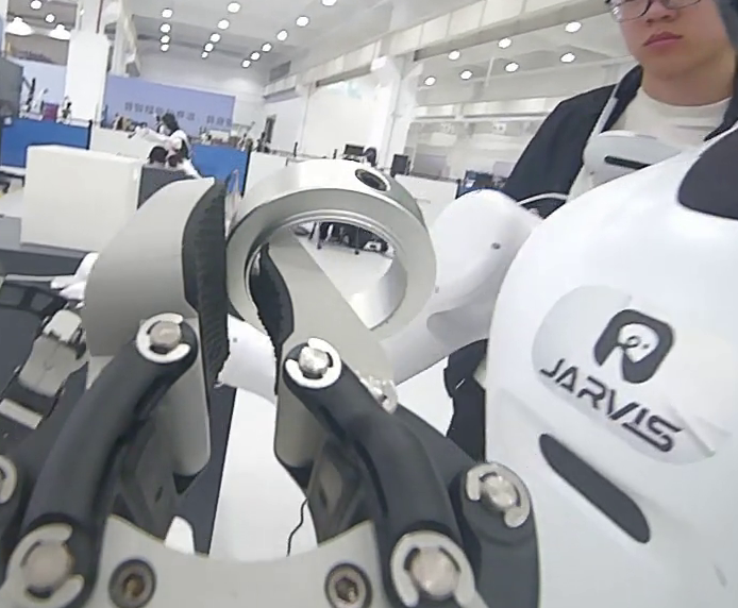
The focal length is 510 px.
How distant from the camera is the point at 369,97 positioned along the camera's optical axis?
7.461 meters

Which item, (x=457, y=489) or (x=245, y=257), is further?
(x=245, y=257)

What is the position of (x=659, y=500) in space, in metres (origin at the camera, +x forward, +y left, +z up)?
(0.249, -0.118, -0.080)

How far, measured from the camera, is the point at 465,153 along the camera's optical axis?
7651 mm

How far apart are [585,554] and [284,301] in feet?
0.826

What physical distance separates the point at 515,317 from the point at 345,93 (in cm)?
765.1

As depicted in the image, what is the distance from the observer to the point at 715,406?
23.5 centimetres

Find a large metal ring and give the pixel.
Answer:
(334, 258)

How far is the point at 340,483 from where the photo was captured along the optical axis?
0.087 metres

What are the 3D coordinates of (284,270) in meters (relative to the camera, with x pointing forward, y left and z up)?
(0.114, 0.018, 0.007)

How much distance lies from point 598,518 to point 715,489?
2.68 inches

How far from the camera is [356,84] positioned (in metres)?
7.377

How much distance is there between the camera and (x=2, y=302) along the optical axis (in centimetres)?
43.5

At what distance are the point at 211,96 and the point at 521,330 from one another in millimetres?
7267

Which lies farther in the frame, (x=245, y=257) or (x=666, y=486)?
(x=666, y=486)

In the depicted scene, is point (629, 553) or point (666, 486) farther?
point (629, 553)

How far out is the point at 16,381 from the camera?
419mm

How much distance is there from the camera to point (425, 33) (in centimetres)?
751.9
